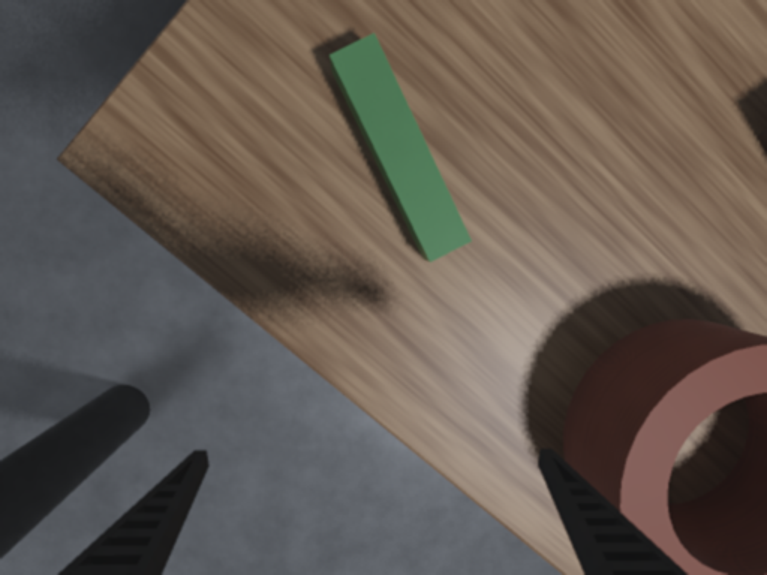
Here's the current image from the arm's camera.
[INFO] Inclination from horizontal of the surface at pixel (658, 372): 90 degrees
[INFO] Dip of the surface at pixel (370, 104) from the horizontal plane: 0 degrees
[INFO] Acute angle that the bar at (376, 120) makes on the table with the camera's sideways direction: 63 degrees
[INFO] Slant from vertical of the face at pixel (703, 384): 90 degrees
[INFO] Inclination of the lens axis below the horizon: 82 degrees
